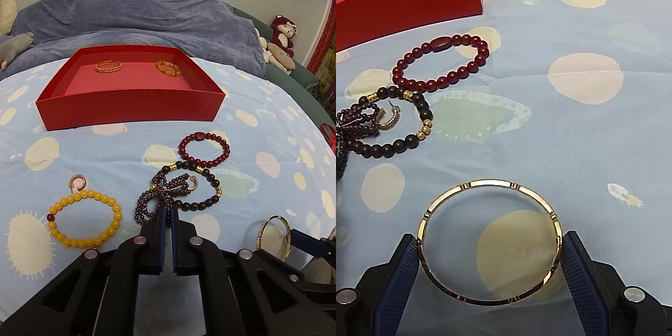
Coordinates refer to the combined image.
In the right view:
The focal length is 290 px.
Of the spot at 567,333 and the blue spotted cloth at pixel 627,97, the one in front from the camera's view is the spot at 567,333.
In camera coordinates, the spot at 341,280 has a depth of 13cm.
Depth comparison of the spot at 551,160 and the spot at 392,77: the farther is the spot at 392,77.
The vector from the blue spotted cloth at pixel 627,97 to the spot at 435,14 has a length of 16cm.
Between the spot at 452,240 and the spot at 390,18, the one closer to the camera is the spot at 452,240.
